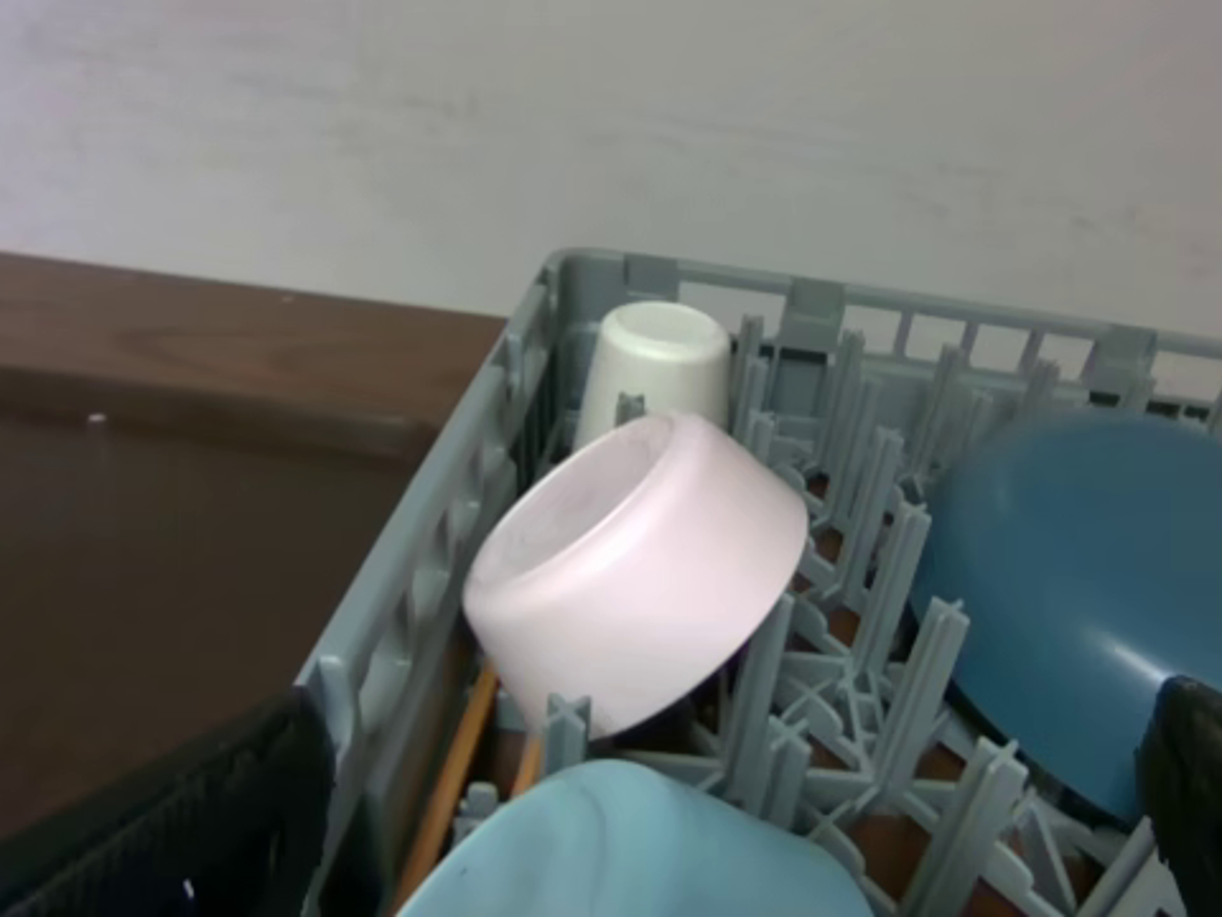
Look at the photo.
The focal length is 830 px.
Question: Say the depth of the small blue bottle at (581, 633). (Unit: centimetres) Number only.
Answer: no small blue bottle visible

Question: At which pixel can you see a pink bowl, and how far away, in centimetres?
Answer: (640, 574), 22.5 cm

